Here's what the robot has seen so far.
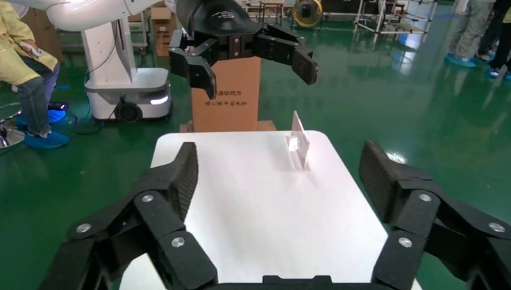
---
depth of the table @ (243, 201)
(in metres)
0.63 m
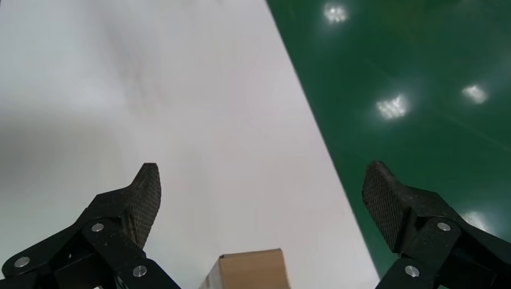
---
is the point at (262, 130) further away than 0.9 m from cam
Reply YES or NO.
NO
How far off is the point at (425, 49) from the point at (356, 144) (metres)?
0.29 m
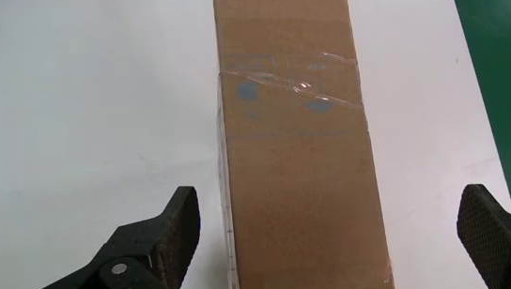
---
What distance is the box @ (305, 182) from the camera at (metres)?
0.14 m
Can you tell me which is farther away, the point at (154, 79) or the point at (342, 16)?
the point at (154, 79)
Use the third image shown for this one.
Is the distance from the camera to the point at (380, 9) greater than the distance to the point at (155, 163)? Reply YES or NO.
YES
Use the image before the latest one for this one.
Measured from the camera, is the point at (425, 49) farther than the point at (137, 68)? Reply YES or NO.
YES
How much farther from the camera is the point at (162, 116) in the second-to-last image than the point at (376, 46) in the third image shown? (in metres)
0.09 m
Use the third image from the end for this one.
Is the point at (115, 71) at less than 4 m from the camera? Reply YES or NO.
YES
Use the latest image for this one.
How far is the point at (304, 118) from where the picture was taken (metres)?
0.15 m
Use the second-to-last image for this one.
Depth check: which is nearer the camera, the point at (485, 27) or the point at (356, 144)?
the point at (356, 144)
